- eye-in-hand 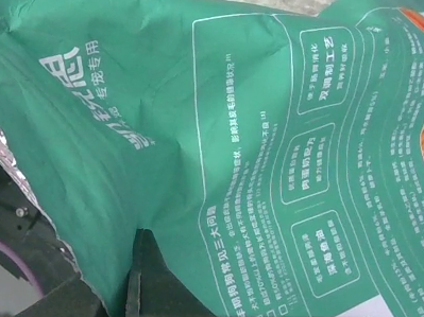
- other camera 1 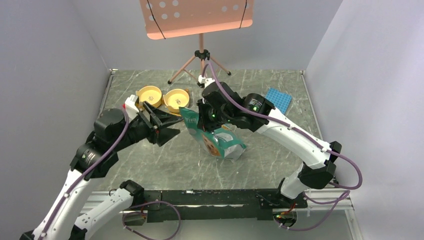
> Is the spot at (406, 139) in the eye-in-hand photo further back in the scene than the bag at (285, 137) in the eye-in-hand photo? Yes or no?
yes
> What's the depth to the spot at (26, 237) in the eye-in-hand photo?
19.4 inches
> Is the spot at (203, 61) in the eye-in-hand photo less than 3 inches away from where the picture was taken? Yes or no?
no
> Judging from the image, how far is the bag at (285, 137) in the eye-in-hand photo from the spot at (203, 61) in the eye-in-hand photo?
1.6 inches
